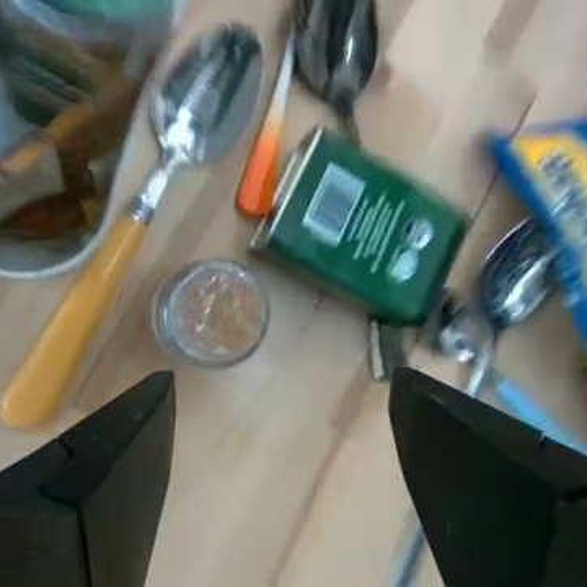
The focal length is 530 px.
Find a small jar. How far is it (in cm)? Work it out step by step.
Pixel: (209, 312)
Opposite edges: (210, 260), (210, 366)
Apparent size = 366 - 260 = 106 px
True size ≈ 3.7 cm
Distance = focal length × true size / apparent size = 530 × 3.7 / 106 = 18.5 cm
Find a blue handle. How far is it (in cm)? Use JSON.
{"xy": [517, 400], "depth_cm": 27.1}
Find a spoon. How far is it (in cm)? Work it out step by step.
Pixel: (206, 98)
Opposite edges: (0, 411), (252, 32)
Apparent size = √((252 - 0)² + (411 - 32)²) = 455 px
True size ≈ 18.9 cm
Distance = focal length × true size / apparent size = 530 × 18.9 / 455 = 22.0 cm
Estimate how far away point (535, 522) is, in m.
0.06
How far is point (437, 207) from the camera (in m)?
0.23
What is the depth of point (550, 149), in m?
0.26
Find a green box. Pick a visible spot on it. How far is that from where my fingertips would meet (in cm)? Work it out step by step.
Where the fingertips would meet: at (286, 391), depth ≈ 11.0 cm
Green box: at (361, 227), depth ≈ 22.6 cm
Forward = object depth - fingertip depth = 22.6 - 11.0 = 11.6 cm
Right of the fingertips ≈ 4.3 cm
Down from the fingertips ≈ -5.0 cm
Straight-line distance = √(forward² + right² + down²) = √(11.6² + 4.3² + (-5.0)²) = 13.3 cm
